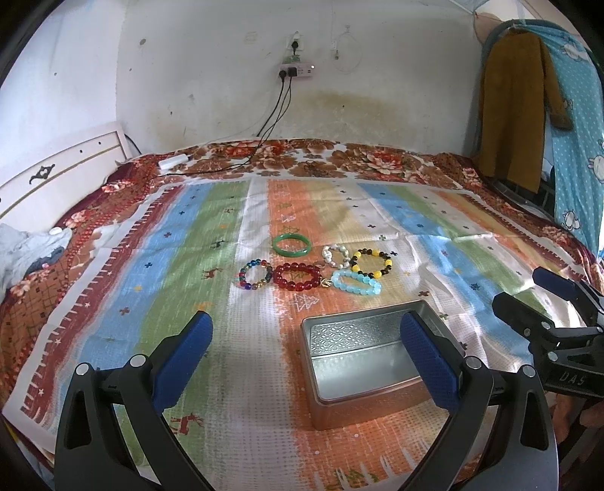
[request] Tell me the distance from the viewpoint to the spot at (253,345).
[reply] 0.251 m
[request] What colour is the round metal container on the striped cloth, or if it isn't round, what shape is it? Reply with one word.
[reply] Rectangular
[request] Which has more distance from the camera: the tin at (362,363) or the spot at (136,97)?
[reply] the spot at (136,97)
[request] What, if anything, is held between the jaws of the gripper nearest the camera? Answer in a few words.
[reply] Nothing, it's empty
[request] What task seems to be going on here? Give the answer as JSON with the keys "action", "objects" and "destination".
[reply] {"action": "pick and place", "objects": "bracelets", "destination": "metal container"}
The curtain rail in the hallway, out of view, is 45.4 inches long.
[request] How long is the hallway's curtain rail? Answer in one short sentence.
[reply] The hallway's curtain rail is 45.4 inches long.
